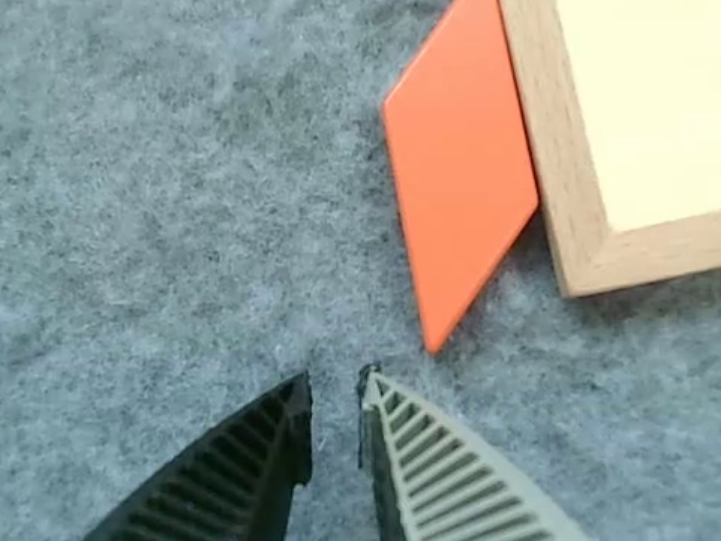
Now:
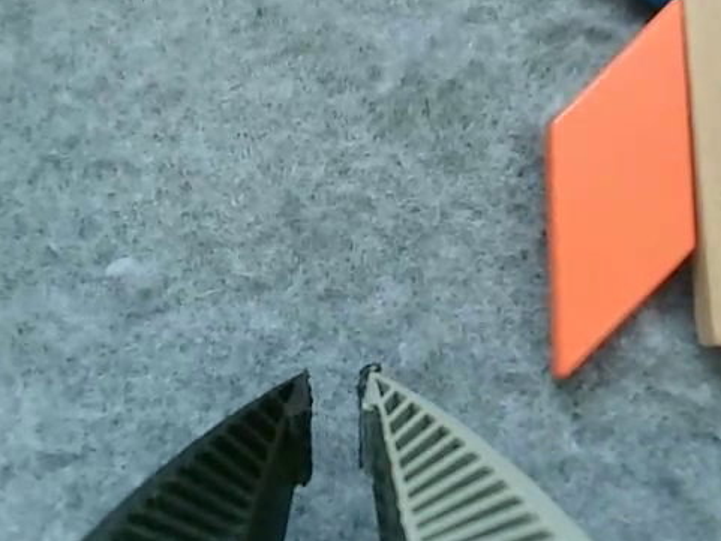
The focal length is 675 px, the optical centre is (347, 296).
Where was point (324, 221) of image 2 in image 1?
[187, 236]
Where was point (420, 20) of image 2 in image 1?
[249, 20]
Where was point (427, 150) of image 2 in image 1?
[276, 149]
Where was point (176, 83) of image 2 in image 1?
[21, 122]
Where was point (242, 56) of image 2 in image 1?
[82, 85]
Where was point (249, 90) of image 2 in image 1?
[94, 118]
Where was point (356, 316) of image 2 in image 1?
[232, 326]
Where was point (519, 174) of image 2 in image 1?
[368, 158]
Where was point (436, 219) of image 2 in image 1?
[295, 216]
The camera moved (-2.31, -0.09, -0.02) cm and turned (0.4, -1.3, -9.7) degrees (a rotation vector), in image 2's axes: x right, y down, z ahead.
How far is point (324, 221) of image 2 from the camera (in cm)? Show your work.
In image 1: (187, 236)
Lens distortion: small
With the camera's turn undone = (187, 236) rotated by (-0.4, 1.3, 9.7) degrees = (215, 216)
Shift in x = 215 - 324 = -109 px
Pixels from centre = 215 - 347 = -132 px
Depth = (focal length * move right - pixels from centre * move ahead) / shift = (675 * (-2.31) - (-132) * (-0.02)) / (-109) = (-1559.25 - 2.64) / (-109) = -1561.89 / (-109) = 14.3 cm
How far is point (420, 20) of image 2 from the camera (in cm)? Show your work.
In image 1: (249, 20)
Lens distortion: small
With the camera's turn undone = (249, 20) rotated by (-0.4, 1.3, 9.7) degrees = (312, 15)
Shift in x = 312 - 420 = -108 px
Pixels from centre = 312 - 347 = -35 px
Depth = (focal length * move right - pixels from centre * move ahead) / shift = (675 * (-2.31) - (-35) * (-0.02)) / (-108) = (-1559.25 - 0.7) / (-108) = -1559.95 / (-108) = 14.4 cm
